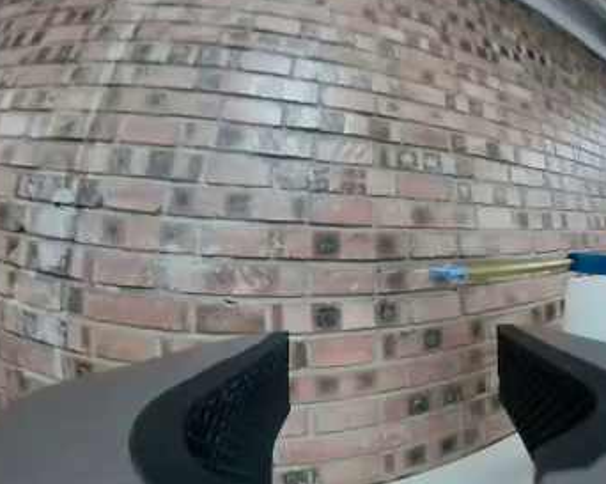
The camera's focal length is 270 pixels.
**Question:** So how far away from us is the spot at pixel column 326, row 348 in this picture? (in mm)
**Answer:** Somewhere near 455 mm.

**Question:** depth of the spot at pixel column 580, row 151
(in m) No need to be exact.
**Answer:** It's 0.58 m away.

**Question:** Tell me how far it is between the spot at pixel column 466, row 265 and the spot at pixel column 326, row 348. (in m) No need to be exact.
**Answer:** 0.33 m or so.

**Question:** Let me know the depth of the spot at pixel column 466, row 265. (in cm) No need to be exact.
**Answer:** That's 49 cm.

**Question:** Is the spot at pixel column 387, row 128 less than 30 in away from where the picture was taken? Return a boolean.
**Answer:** True

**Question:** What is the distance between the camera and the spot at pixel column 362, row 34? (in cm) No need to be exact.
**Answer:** Roughly 54 cm.

